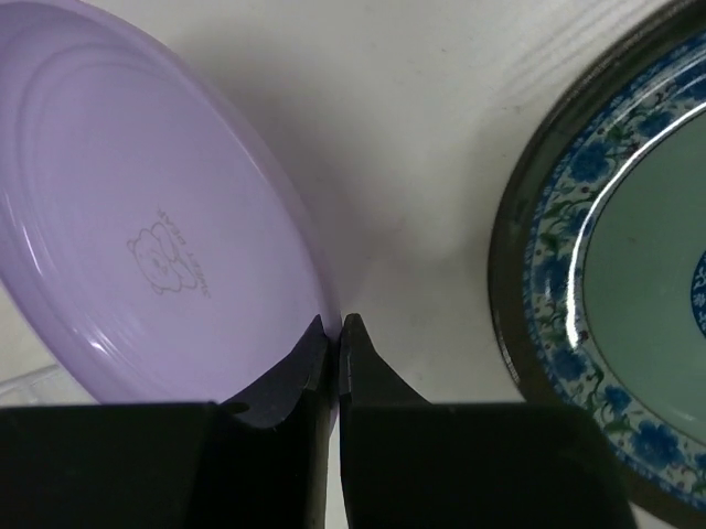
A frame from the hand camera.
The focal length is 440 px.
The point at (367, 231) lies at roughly 179 millimetres from the camera.
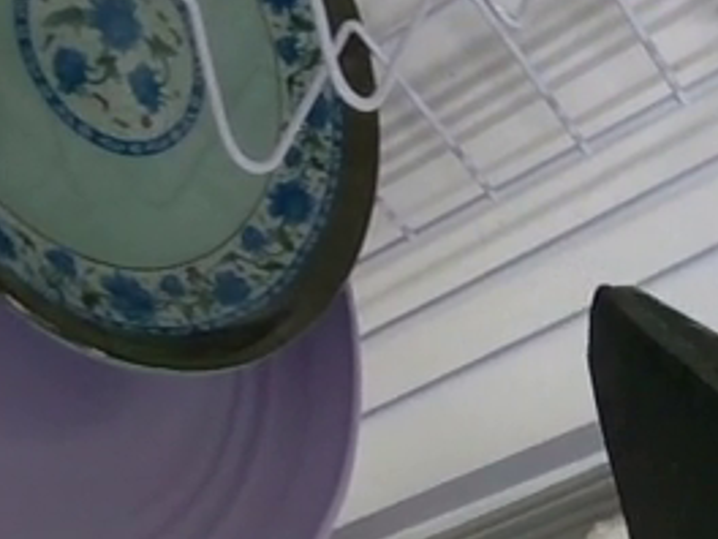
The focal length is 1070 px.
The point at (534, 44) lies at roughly 312 millimetres from the camera.
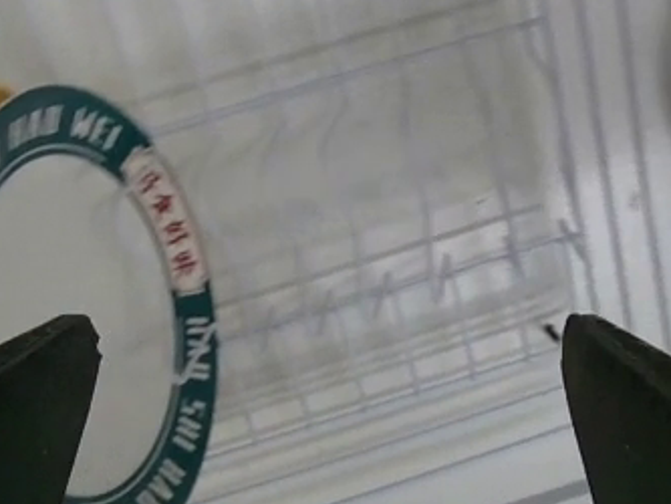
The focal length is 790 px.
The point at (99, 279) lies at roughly 330 millimetres from the camera.
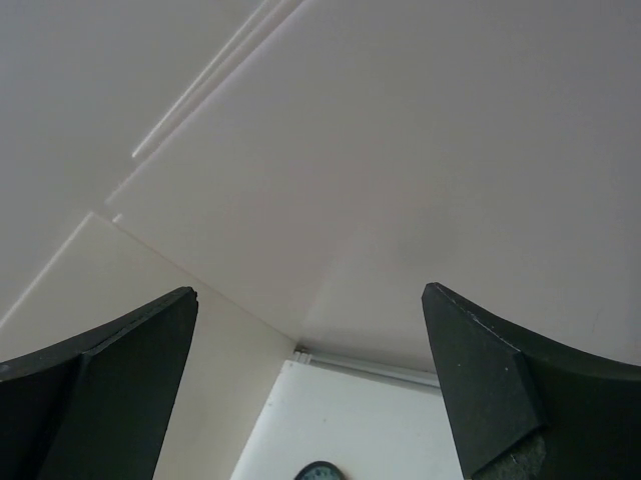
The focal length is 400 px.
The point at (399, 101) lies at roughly 312 millimetres from the camera.
